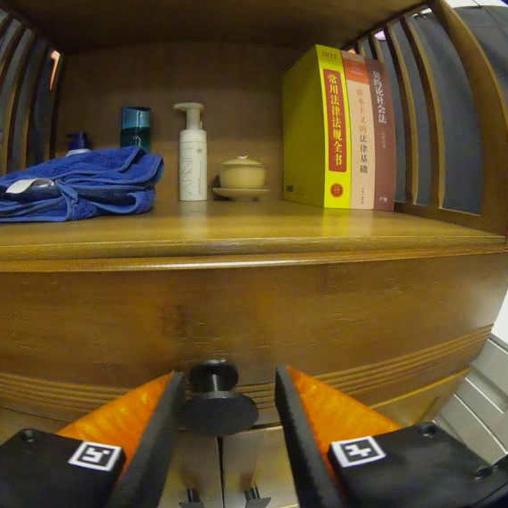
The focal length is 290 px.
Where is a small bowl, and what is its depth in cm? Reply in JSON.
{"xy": [242, 171], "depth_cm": 40.7}
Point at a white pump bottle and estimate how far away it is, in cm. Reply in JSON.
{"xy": [191, 138], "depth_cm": 41.8}
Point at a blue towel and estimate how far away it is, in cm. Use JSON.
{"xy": [97, 183], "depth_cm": 23.6}
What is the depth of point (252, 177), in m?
0.413
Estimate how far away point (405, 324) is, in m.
0.172
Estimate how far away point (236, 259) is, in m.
0.144
